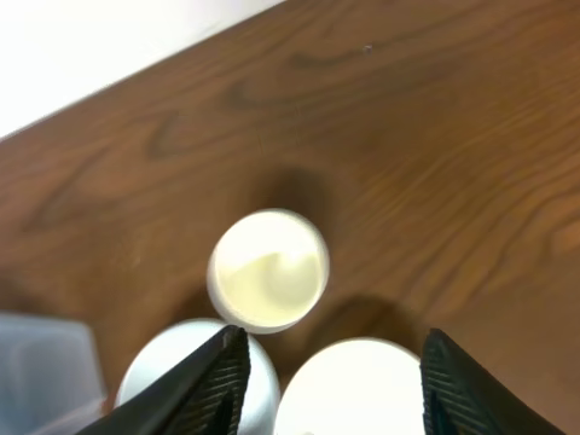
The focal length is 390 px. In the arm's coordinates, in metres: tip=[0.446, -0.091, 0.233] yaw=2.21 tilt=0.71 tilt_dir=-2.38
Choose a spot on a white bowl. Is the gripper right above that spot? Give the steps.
White bowl: pixel (267, 270)
Going straight down, the gripper lands at: (358, 339)
Gap right in the image ≈ -0.077 m
Gap up in the image ≈ 0.054 m
Image right, in the arm's axes = (cos(yaw), sin(yaw)) = (cos(2.21), sin(2.21)) = (-0.597, 0.803)
Image up, in the arm's axes = (-sin(yaw), cos(yaw)) = (-0.803, -0.597)
Move = gap right × image right + gap up × image up = -0.077 × (-0.597, 0.803) + 0.054 × (-0.803, -0.597) = (0.003, -0.094) m
Goal = tip + move = (0.446, -0.091) + (0.003, -0.094) = (0.449, -0.185) m
Distance to move = √(0.003² + (-0.094)²) = 0.094 m
Lined up (within 0.02 m)? 0.094 ≥ 0.02, so no
